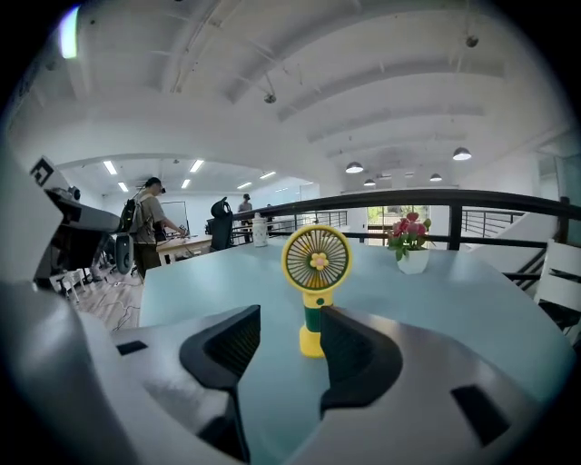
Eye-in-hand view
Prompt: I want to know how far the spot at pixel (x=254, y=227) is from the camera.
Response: Around 0.77 metres.

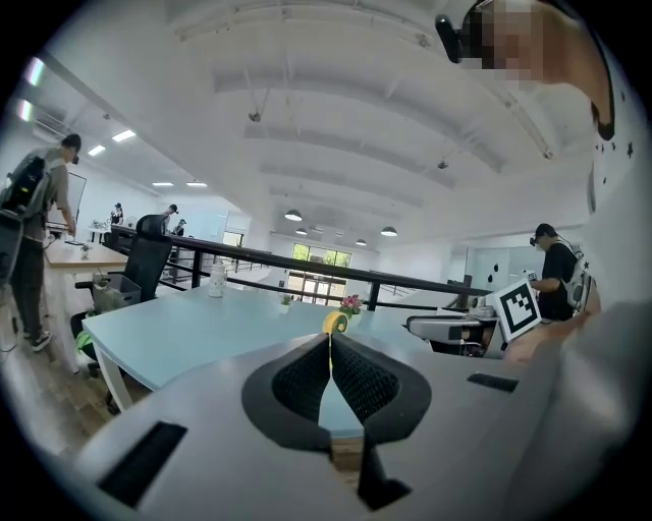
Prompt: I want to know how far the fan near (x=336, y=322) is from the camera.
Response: Around 0.39 metres.

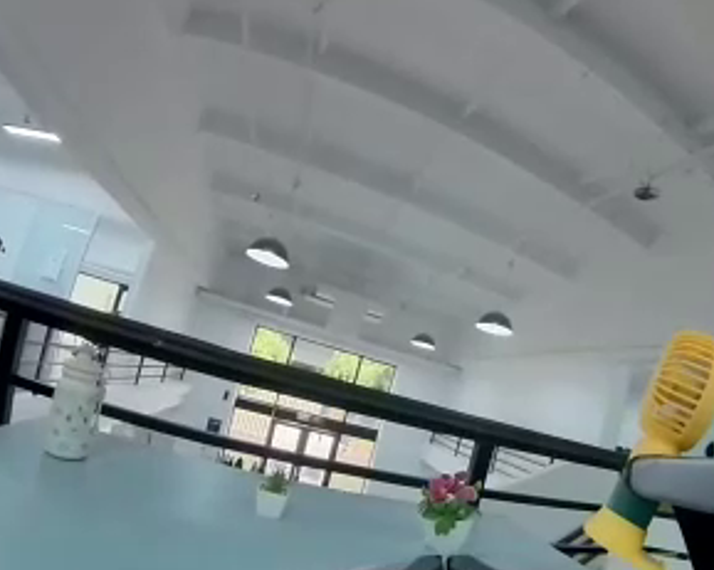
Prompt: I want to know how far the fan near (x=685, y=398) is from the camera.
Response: Around 0.16 metres.

